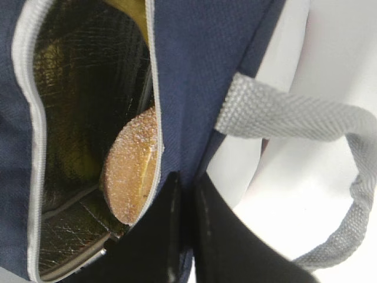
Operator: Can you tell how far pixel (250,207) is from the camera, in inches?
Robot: 11.5 inches.
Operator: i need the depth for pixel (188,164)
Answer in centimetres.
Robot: 10.7 centimetres.
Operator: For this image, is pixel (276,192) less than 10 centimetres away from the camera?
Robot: No.
